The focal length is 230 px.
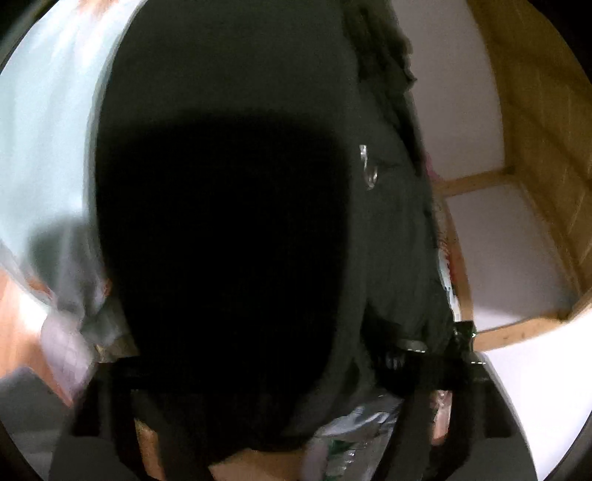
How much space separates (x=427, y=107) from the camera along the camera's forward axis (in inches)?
40.38

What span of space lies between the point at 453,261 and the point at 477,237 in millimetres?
284

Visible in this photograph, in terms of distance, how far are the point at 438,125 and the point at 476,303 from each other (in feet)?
3.719

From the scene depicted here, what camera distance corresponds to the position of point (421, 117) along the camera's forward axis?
1101 millimetres

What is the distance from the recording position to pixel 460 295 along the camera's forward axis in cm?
102.0

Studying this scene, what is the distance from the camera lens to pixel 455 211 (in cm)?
135.8

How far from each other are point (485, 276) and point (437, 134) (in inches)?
38.21

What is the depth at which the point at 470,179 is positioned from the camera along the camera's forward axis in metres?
1.330

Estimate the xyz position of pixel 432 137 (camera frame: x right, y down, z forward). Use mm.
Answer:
(947, -742, 1194)

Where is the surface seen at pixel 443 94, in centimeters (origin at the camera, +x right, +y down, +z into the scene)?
(90.6, -91.5, 90.5)

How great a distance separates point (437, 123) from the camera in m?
1.097

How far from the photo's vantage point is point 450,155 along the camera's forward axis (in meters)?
1.264

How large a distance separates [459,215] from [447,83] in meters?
0.936

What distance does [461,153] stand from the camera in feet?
3.944

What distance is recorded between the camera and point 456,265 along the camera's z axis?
3.702ft

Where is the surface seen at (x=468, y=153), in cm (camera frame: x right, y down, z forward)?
(127.6, -67.5, 117.1)
